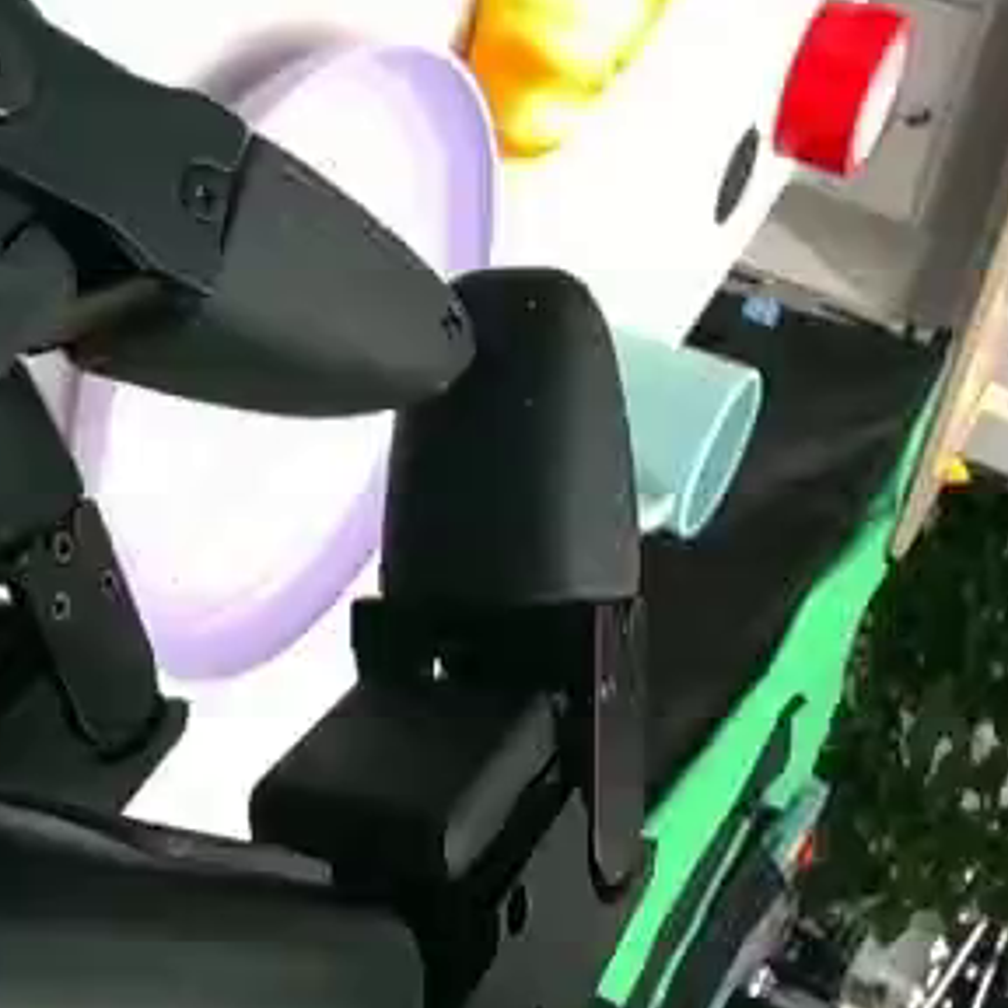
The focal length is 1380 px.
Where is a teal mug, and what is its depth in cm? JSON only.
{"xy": [691, 435], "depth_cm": 57.1}
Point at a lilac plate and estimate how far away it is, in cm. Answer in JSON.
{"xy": [246, 519], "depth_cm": 44.2}
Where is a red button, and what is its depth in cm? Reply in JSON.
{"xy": [841, 89], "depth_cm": 76.8}
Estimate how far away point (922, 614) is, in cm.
369.8
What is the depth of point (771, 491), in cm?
109.9
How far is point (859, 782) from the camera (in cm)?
396.8
